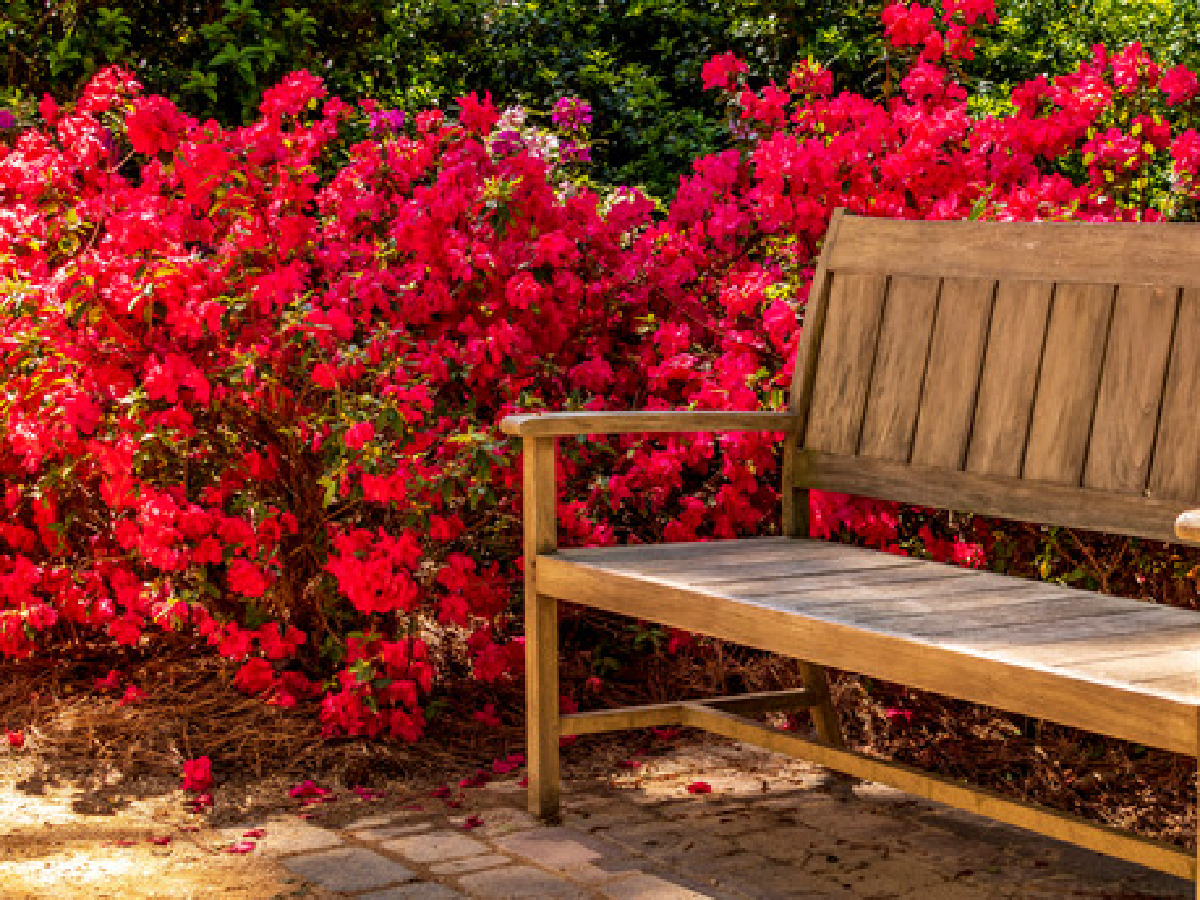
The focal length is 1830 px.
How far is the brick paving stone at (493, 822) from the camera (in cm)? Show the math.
Edge pixels: (449, 818), (549, 827)
True span ~ 21.5 cm
Span in the image = sqrt((549 - 449)**2 + (827 - 818)**2) = 100 px
Depth = focal length * true span / span in the image = 1830 * 21.5 / 100 = 393.4 cm
